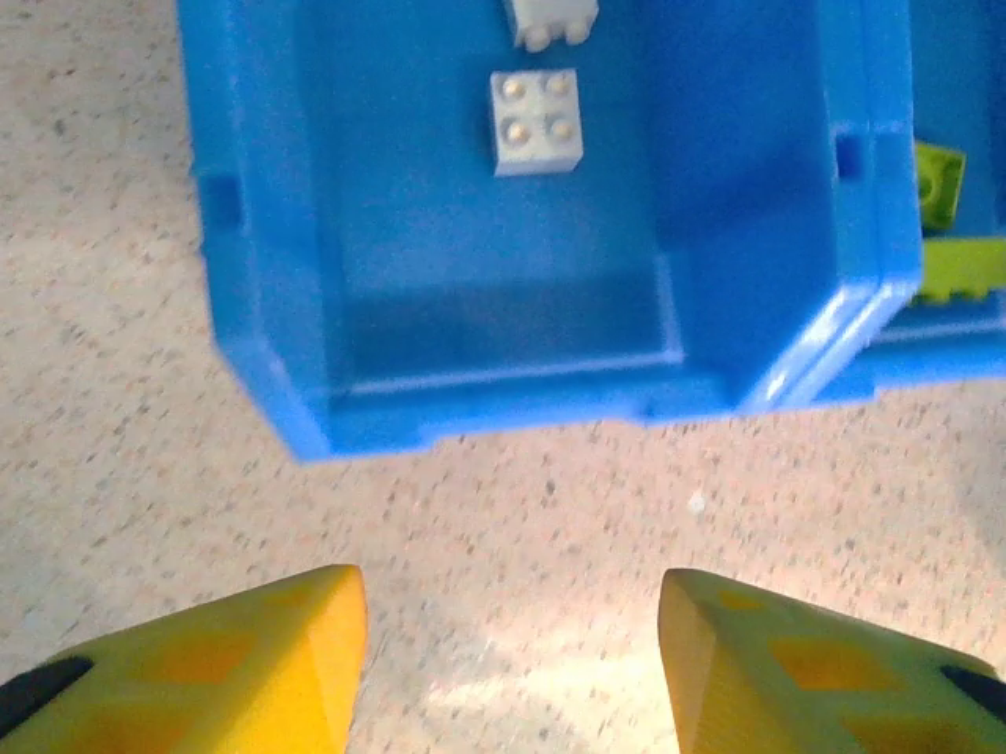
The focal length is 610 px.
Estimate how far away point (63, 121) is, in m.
0.227
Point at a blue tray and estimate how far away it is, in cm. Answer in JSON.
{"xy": [406, 297], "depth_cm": 24.1}
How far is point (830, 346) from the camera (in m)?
0.163
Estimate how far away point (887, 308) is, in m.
0.150
